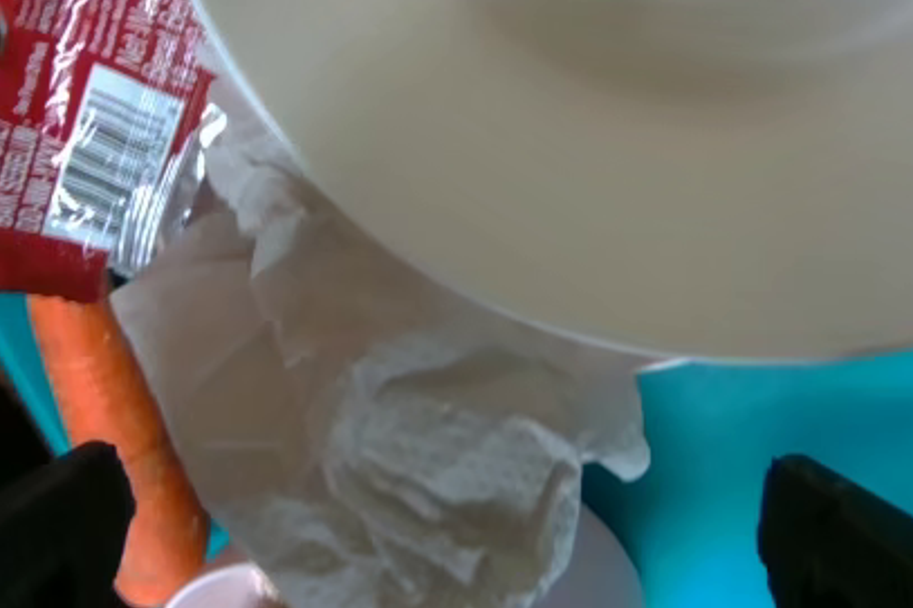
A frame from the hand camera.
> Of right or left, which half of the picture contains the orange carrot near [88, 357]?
left
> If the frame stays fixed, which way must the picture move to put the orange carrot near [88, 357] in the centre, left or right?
right
